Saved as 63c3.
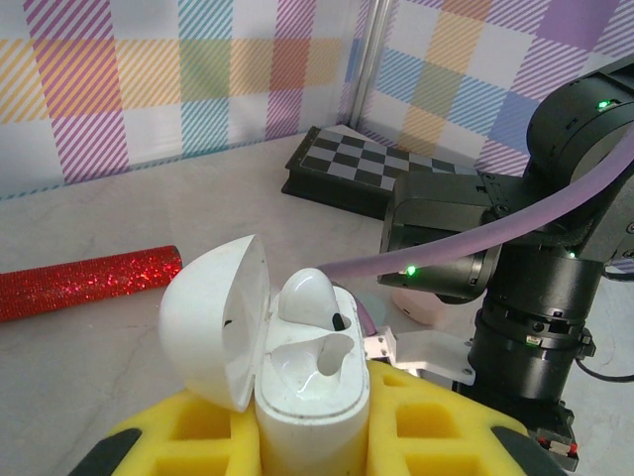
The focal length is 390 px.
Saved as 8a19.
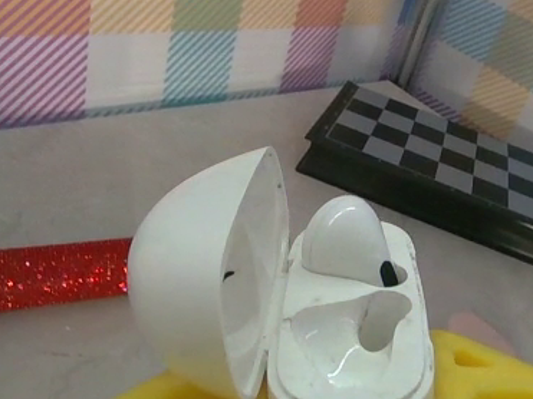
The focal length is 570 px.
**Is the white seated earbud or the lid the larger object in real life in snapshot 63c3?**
The lid

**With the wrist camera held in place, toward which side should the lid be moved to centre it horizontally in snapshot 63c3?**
Right

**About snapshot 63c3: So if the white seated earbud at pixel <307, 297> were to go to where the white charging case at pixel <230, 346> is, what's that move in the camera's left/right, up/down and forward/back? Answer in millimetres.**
12 mm left, 5 mm down, 23 mm back

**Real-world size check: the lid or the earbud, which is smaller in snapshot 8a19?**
The earbud

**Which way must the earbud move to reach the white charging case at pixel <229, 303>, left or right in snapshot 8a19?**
Left

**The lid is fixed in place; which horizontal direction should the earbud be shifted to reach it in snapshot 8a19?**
Left

